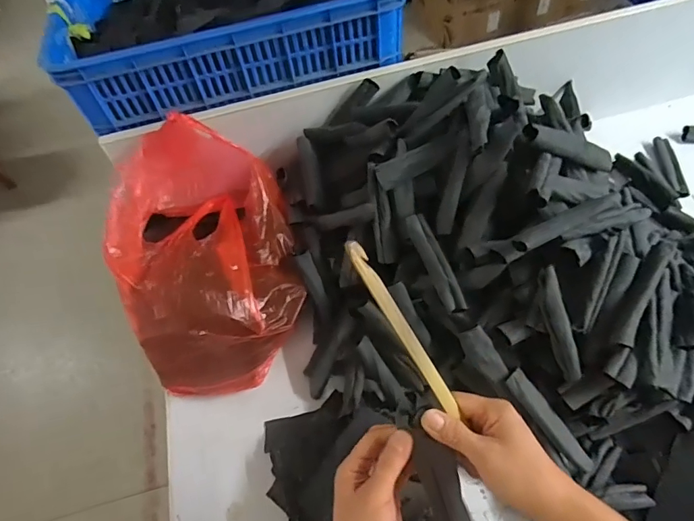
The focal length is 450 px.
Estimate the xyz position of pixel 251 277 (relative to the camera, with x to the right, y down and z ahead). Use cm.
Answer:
(-15.0, 2.6, 70.4)

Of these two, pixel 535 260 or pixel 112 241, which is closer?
pixel 535 260

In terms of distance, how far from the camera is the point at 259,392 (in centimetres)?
75.1

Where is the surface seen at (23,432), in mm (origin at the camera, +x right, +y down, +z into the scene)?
(-1237, 656, 1724)

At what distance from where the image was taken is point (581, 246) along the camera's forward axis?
0.573 metres

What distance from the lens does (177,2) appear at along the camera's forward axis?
2.552 feet

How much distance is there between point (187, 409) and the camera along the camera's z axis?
74.5 centimetres

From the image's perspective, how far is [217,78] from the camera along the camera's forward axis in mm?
772

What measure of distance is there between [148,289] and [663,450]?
0.753m

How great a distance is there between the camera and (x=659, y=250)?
0.579 meters

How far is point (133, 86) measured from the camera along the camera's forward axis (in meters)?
0.744

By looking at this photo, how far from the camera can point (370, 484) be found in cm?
39.3

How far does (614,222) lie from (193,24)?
2.480 ft

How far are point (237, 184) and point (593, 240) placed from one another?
2.045ft

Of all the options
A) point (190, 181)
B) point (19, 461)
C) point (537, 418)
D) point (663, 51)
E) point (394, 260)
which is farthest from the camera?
point (19, 461)

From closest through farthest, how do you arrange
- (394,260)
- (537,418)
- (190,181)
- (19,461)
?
(537,418) < (394,260) < (190,181) < (19,461)

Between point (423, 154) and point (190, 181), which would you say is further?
point (190, 181)

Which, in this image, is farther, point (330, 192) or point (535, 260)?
point (330, 192)

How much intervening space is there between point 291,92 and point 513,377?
60.7 centimetres

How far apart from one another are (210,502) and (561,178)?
682 mm

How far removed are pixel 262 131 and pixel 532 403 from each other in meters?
0.660

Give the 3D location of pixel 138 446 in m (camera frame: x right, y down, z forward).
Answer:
(-0.695, 0.620, 1.503)

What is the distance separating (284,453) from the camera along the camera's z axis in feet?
2.146
